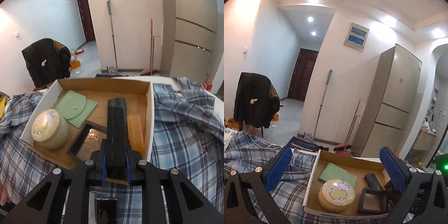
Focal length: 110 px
**How far is the spot at column 33, row 98 from where the picture was taken? No need to be exact.**
Roughly 27 cm

**The long black case at column 116, row 127 or the round cream jar at column 49, row 128: which one is nearer the camera?**
The long black case

**Say the depth of the green pouch at column 76, row 107. No need to be exact.**
Roughly 23 cm

**How far is the orange block at column 136, row 133 from where the picture was taken? No need to be exact.**
Roughly 14 cm

**does the plaid shirt at column 192, row 124 exceed 30 cm in distance from the camera
Return a boolean.**
False

